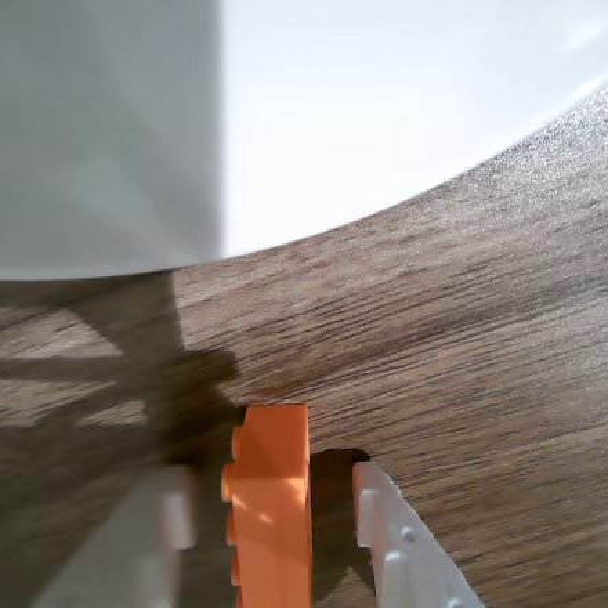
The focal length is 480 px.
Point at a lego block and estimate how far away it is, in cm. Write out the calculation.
Location: (267, 477)
Opposite edges: (233, 508), (310, 506)
Size in the image = √((310 - 233)² + (508 - 506)²) = 77 px
Real size ≈ 1.3 cm
Distance from the camera = focal length · real size / size in the image = 480 · 1.3 / 77 = 8.1 cm
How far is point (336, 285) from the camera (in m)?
0.086
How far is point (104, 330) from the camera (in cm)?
9.0
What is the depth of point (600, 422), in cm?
9.4
